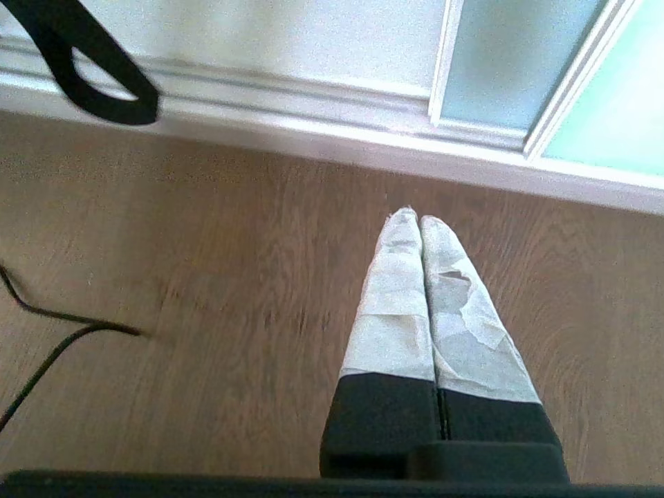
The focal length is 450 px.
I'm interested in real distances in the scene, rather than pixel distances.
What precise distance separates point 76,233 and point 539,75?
2.313 feet

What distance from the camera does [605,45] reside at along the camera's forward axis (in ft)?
1.328

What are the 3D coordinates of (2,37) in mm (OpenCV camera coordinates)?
(-528, -342, 772)

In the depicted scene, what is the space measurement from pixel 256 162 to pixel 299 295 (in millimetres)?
235

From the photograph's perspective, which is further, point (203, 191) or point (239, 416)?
point (203, 191)

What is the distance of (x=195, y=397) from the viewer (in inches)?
25.48

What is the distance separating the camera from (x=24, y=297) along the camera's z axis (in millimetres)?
713

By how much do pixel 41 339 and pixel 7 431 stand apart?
12.7 cm

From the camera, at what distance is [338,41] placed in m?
0.560

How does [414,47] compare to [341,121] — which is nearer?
[414,47]

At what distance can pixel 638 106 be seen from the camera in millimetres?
473

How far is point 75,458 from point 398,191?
596mm

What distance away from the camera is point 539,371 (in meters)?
0.611

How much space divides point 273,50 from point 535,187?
443 mm

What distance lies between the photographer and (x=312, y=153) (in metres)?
0.723

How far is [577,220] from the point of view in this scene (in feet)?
2.185

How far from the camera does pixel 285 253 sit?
2.283 ft

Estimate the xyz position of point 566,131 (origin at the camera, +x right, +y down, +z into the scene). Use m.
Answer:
(0.303, -0.151, 0.545)

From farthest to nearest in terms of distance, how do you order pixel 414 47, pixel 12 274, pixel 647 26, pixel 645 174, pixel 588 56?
pixel 12 274 → pixel 645 174 → pixel 414 47 → pixel 588 56 → pixel 647 26

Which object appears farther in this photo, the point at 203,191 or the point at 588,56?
the point at 203,191

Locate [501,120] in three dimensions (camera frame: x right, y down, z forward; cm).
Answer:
(23.5, -17.8, 59.3)

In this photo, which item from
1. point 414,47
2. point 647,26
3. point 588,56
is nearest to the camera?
point 647,26

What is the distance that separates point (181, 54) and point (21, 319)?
1.530 ft
